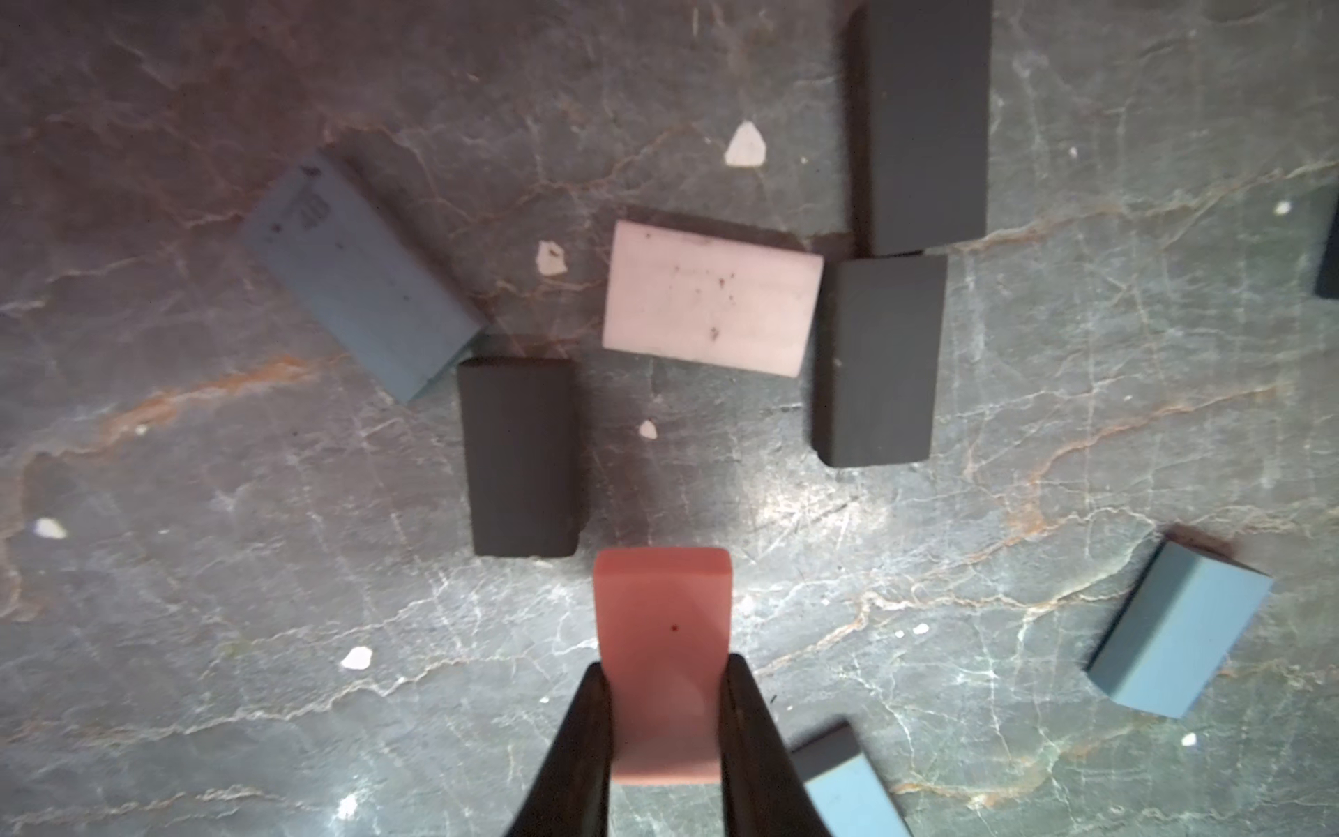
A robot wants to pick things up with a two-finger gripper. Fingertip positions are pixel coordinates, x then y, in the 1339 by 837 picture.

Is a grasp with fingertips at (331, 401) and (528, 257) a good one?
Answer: Yes

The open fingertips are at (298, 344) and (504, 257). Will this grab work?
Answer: Yes

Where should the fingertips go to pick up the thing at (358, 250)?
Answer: [[342, 398], [522, 270]]

